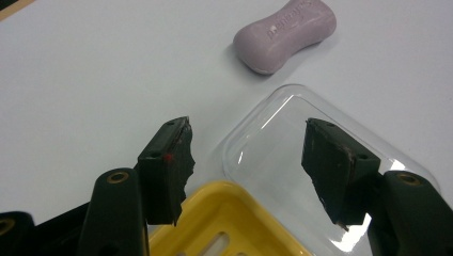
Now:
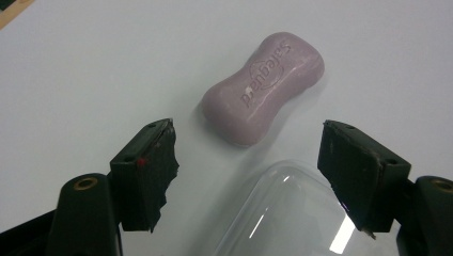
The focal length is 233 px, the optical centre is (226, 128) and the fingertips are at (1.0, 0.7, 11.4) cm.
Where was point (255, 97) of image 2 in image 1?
[278, 33]
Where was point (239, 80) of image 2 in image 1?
[267, 21]
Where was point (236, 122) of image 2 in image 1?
[260, 49]
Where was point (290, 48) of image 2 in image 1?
[310, 4]
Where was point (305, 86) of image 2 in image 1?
[318, 35]
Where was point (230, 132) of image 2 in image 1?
[254, 57]
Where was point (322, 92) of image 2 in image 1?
[332, 47]
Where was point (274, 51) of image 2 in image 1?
[297, 5]
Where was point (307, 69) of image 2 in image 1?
[321, 21]
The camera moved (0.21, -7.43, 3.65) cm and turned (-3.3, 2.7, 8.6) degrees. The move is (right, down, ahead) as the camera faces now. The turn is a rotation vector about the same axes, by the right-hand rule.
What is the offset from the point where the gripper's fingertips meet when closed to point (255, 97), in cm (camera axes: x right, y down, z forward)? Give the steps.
Match in image 1: (278, 33)
Lens distortion: small
Without the rotation = (278, 33) rotated by (3.3, -2.7, -8.6) degrees = (252, 12)
Shift in y = 12 − 97 = -85 px
Pixels from centre = 12 − 128 = -116 px
Depth = (focal length × move down − pixels from centre × move ahead) / shift = (233 × (-7.43) − (-116) × 3.65) / (-85) = (-1731.19 − (-423.4)) / (-85) = -1307.79 / (-85) = 15.4 cm
Right of the camera = (x − centre x) × depth / focal length = (255 − 226) × 15.4 / 233 = 1.9 cm
Down from the camera = (y − centre y) × depth / focal length = (97 − 128) × 15.4 / 233 = -2.0 cm
From the fingertips = (right, down, depth) − fingertips = (1.9, -2.0, 15.4) − (1.0, 0.7, 11.4) = (0.9, -2.7, 4.0) cm
Is that point where the fingertips would close? no
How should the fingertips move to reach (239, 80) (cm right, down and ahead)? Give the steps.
Match in image 1: (267, 21)
Lens distortion: small
Without the rotation = (267, 21) rotated by (3.3, -2.7, -8.6) degrees = (239, 1)
Shift in y = 1 − 80 = -79 px
Pixels from centre = 1 − 128 = -127 px
Depth = (focal length × move down − pixels from centre × move ahead) / shift = (233 × (-7.43) − (-127) × 3.65) / (-79) = (-1731.19 − (-463.55)) / (-79) = -1267.64 / (-79) = 16.0 cm
Right of the camera = (x − centre x) × depth / focal length = (239 − 226) × 16.0 / 233 = 0.9 cm
Down from the camera = (y − centre y) × depth / focal length = (80 − 128) × 16.0 / 233 = -3.3 cm
From the fingertips = (right, down, depth) − fingertips = (0.9, -3.3, 16.0) − (1.0, 0.7, 11.4) = (-0.1, -4.0, 4.6) cm
Is that point where the fingertips would close? no
